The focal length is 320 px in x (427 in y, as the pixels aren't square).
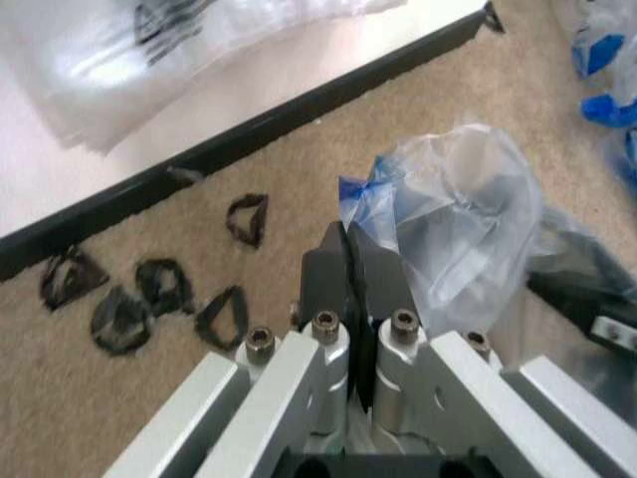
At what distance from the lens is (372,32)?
1.530ft

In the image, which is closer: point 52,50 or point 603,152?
point 52,50

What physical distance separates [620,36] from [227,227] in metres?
0.774

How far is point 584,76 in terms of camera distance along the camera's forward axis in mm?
689

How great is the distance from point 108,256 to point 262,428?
0.422 m

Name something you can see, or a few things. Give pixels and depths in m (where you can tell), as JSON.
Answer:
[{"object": "black baseboard", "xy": [249, 130], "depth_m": 0.445}, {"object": "bag", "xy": [468, 228]}]

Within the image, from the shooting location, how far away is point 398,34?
0.507 meters

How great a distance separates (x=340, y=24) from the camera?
1.374ft

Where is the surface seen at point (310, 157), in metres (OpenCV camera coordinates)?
(-0.011, -0.096, 0.506)

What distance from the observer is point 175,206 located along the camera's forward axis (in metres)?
0.437

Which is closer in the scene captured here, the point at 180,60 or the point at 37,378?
the point at 180,60

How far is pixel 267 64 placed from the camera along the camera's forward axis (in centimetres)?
39.4

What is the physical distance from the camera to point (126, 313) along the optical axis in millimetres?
386

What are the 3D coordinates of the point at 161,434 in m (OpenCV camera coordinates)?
(-0.030, 0.028, 0.062)

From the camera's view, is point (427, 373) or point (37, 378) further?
point (37, 378)

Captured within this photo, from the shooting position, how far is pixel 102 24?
19.3 cm

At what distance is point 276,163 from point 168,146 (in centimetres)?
15.6

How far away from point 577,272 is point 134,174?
1.393 feet
